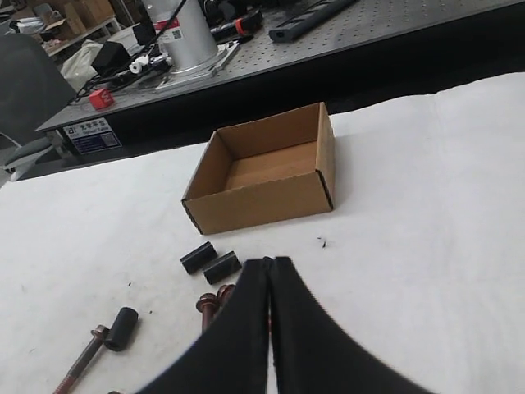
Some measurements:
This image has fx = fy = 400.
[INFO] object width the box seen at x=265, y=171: 151 mm
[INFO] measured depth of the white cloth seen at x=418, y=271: 283 mm
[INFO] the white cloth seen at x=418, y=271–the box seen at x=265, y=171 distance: 222 mm
